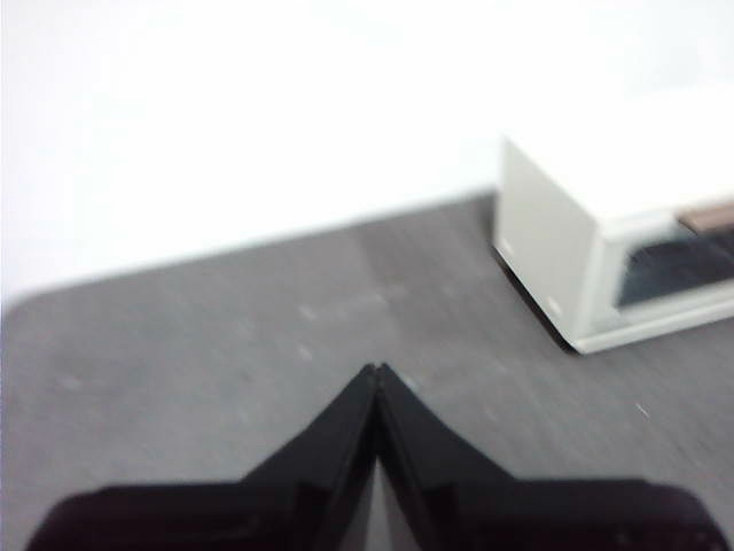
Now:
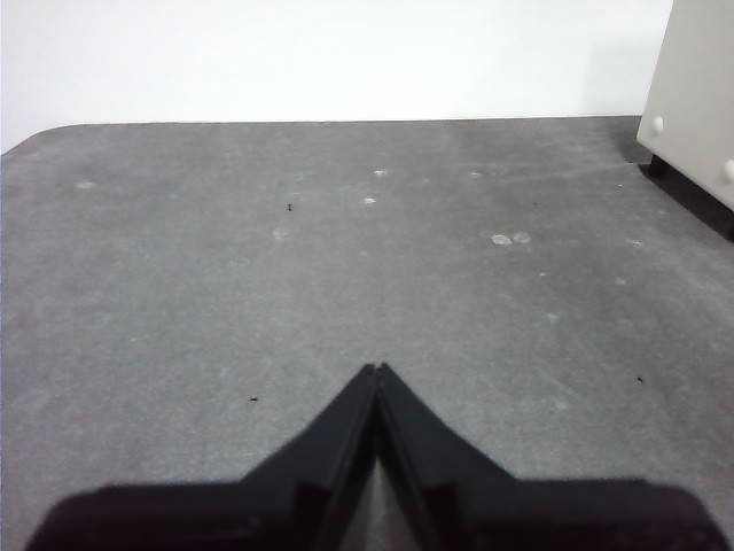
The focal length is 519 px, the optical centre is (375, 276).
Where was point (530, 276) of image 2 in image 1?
hidden
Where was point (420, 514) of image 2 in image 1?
on the gripper
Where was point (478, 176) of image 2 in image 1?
[385, 305]
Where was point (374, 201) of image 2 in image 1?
[308, 352]
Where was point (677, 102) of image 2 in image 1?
[517, 238]
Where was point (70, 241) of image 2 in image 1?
[85, 456]
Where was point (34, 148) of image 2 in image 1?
[8, 338]
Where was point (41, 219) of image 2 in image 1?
[52, 434]
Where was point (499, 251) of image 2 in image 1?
hidden
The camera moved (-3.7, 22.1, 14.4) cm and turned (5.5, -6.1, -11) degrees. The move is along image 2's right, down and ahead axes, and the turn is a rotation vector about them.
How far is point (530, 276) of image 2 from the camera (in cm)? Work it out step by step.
In image 1: hidden, so can't triangulate
Depth by eye ≈ 39.3 cm
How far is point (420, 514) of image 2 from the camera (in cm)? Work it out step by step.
In image 1: it moves with the camera, so can't triangulate
Depth by eye ≈ 7.4 cm
